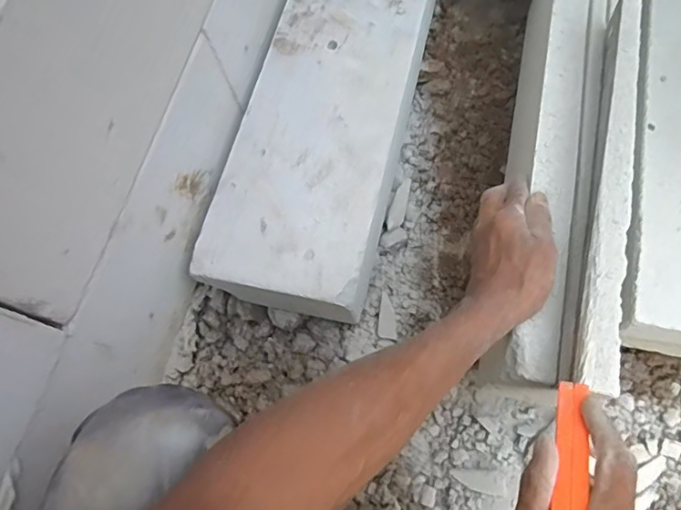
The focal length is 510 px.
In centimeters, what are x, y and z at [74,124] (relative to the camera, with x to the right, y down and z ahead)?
(-21.5, -10.7, 43.6)

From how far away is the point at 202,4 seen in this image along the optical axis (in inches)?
23.17

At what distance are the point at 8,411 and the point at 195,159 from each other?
324 millimetres

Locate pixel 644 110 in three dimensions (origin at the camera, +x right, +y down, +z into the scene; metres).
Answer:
(0.387, -0.184, 0.620)

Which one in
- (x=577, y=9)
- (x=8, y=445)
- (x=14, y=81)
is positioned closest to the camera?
(x=14, y=81)

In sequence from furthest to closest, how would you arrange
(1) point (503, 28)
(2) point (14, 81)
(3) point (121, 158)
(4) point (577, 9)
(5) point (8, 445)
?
(1) point (503, 28)
(4) point (577, 9)
(3) point (121, 158)
(5) point (8, 445)
(2) point (14, 81)

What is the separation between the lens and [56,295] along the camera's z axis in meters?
0.461

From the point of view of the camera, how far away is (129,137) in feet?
1.682

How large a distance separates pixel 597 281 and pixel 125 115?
467 mm

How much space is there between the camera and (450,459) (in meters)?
0.629

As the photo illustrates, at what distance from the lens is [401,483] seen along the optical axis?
622mm

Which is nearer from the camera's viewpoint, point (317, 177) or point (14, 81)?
point (14, 81)

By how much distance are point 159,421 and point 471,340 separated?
23.0cm

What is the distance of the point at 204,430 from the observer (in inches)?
13.79

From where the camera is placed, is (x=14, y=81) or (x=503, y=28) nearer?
(x=14, y=81)

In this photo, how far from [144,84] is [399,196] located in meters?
0.350

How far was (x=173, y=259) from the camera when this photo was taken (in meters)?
0.636

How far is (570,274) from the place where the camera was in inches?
18.35

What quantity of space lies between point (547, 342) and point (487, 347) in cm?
7.1

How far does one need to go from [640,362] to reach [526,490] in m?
0.386

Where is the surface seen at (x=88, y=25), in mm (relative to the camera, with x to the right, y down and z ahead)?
(-202, -187, 432)

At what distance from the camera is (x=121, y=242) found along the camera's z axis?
0.531 metres

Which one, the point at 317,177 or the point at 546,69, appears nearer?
the point at 546,69
